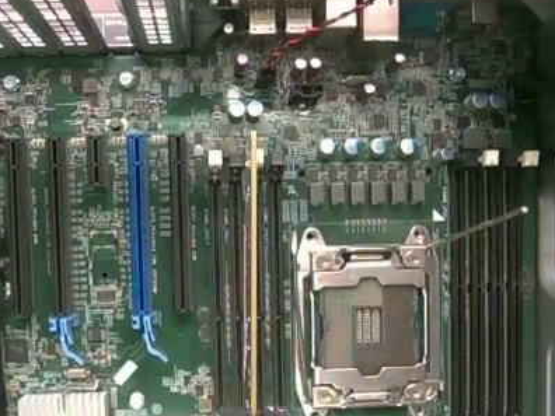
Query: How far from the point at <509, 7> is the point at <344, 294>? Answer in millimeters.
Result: 169
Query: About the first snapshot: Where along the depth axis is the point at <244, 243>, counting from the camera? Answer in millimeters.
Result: 282
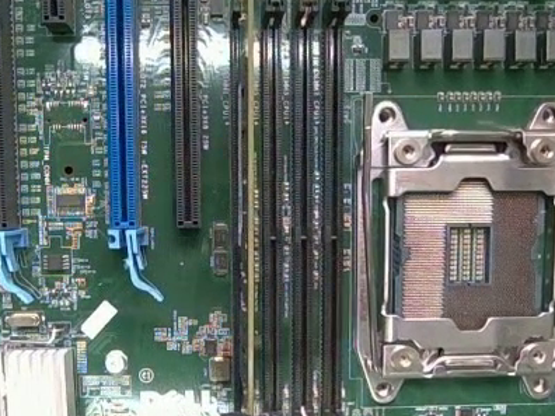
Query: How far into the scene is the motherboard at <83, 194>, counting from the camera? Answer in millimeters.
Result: 182
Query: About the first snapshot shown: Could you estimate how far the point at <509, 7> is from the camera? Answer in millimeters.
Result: 302
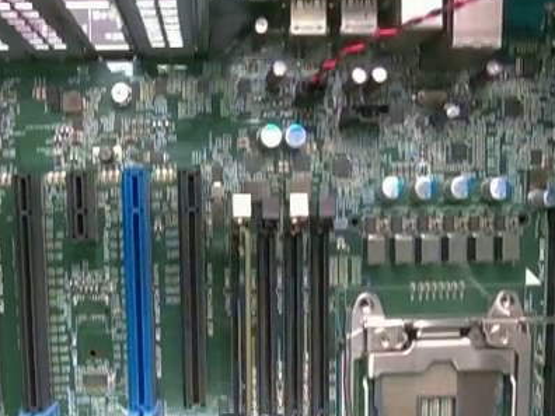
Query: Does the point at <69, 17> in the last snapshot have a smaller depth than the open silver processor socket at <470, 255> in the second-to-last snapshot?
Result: Yes
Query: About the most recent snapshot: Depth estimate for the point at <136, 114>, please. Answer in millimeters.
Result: 210
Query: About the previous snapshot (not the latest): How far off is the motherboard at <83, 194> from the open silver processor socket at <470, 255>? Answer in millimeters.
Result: 134
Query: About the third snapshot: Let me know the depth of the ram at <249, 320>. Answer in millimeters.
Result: 213
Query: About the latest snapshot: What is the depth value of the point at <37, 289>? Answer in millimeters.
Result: 203
